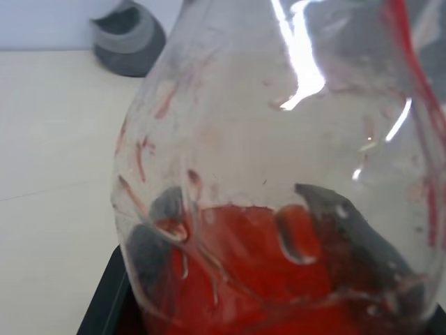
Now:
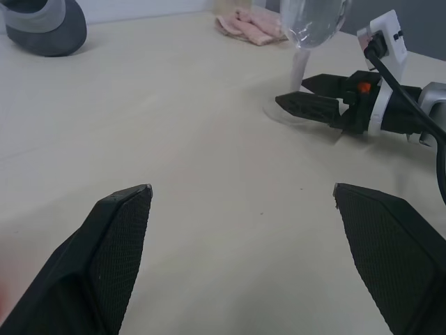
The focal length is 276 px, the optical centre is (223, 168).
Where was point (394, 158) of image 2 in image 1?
out of view
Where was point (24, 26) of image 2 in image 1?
[112, 47]
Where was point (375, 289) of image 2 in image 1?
on the gripper
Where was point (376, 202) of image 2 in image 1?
on the gripper
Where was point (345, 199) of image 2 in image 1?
on the gripper
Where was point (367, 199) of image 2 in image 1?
on the gripper
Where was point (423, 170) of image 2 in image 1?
out of view
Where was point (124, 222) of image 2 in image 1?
on the gripper
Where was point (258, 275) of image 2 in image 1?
out of view
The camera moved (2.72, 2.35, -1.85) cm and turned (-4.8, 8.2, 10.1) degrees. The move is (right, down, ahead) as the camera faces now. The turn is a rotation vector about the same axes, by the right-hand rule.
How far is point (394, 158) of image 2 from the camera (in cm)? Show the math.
Match in image 1: out of view, so can't triangulate
Depth ≈ 29.3 cm
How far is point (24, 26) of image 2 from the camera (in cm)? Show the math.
Match in image 1: (112, 47)
Lens distortion: small
Without the rotation = (112, 47) rotated by (4.8, -8.2, -10.1) degrees = (32, 35)
Disparity in y = 35 - 26 = 9 px, too small to triangulate
Depth ≈ 41.4 cm
